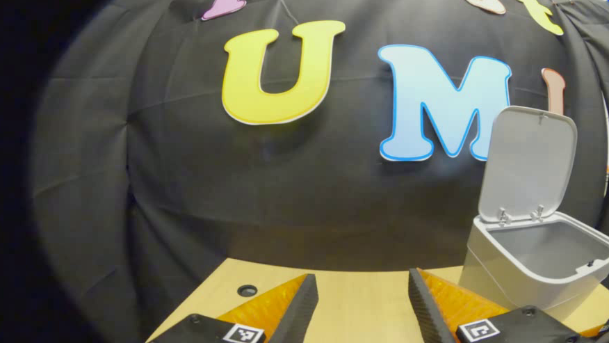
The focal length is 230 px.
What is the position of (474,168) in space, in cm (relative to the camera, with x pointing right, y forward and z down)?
(39.0, 39.9, -0.8)

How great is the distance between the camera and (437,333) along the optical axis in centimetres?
5.4

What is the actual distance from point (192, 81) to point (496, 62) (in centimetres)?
83.8

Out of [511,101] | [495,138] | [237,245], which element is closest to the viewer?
[495,138]

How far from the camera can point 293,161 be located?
0.491 metres

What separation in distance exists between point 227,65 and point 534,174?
2.424 ft

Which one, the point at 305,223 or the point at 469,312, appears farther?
the point at 305,223

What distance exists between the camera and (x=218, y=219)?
57.2 cm

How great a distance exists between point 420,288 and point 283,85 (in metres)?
0.510

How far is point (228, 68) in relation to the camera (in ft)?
1.668

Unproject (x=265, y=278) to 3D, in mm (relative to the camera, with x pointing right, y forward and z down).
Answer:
(-141, 603, 368)

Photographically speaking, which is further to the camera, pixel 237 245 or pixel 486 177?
pixel 237 245

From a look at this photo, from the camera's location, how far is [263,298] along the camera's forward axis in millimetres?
109

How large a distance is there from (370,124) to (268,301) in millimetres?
421

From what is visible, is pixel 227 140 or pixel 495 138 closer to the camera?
pixel 495 138

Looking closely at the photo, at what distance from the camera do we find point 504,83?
340mm

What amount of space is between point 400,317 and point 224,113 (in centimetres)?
74.4

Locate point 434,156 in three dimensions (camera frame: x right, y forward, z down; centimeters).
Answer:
(28.4, 42.3, -3.8)

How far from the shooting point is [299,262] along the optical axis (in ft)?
1.783

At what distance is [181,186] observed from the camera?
23.06 inches

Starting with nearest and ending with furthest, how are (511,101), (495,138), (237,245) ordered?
(495,138), (511,101), (237,245)

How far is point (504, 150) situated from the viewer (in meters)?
0.224

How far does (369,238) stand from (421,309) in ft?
1.378
